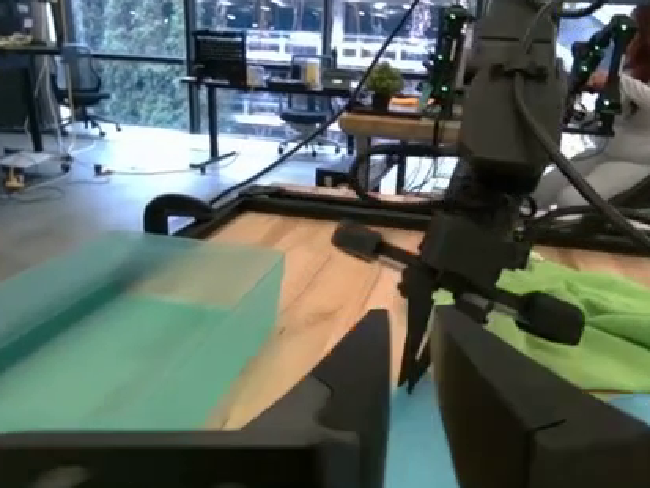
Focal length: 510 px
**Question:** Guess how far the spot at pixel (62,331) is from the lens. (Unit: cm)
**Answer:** around 43.5 centimetres

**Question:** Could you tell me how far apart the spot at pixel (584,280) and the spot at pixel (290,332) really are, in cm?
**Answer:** around 31.2 centimetres

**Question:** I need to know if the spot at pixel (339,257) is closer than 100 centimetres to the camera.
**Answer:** yes

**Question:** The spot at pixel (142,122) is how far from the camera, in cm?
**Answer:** around 425.0 centimetres

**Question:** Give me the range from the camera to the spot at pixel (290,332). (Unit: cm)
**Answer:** around 44.4 centimetres

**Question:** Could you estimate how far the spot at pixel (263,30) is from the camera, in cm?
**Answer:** around 373.0 centimetres

